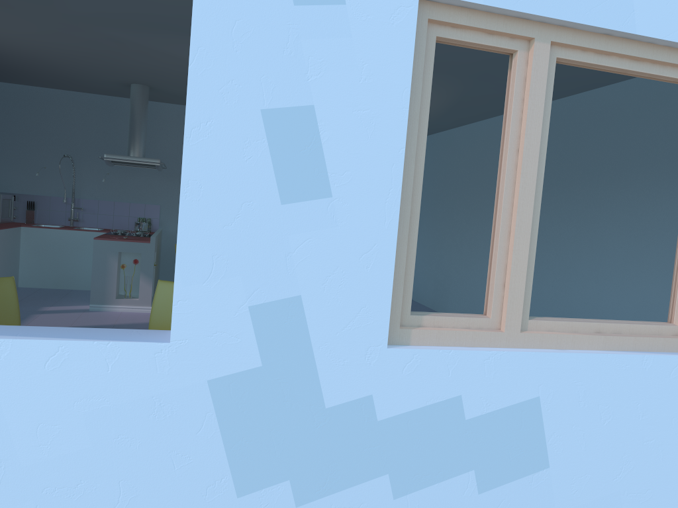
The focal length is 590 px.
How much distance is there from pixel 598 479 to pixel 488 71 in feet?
11.7

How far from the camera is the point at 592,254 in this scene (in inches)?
190

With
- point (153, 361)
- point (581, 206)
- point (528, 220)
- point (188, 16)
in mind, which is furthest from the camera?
point (581, 206)

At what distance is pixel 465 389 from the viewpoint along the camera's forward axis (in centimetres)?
222

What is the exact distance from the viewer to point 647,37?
2.31 meters

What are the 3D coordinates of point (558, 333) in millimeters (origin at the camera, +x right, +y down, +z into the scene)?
(890, 323, 2380)

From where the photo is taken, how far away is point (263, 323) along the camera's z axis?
6.58ft

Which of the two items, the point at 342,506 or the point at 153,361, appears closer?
the point at 153,361

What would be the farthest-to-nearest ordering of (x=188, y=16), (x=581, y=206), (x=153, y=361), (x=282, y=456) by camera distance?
(x=581, y=206), (x=188, y=16), (x=282, y=456), (x=153, y=361)

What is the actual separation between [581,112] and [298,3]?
4177 mm

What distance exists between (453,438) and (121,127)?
6903 mm

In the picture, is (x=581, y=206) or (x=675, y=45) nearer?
(x=675, y=45)

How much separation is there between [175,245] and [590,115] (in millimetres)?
4542

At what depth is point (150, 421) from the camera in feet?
6.36

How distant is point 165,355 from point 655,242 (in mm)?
3688

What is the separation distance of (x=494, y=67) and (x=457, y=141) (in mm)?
2966

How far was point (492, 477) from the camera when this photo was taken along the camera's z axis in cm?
229

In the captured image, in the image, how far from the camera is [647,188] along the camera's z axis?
4.41m

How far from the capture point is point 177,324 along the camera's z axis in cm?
193

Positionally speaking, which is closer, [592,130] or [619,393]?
[619,393]

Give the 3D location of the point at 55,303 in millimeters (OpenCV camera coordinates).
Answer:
(-3006, 530, 6222)

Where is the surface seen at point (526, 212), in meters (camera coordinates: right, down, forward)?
(0.73, -0.16, 2.29)

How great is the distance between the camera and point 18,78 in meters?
7.04
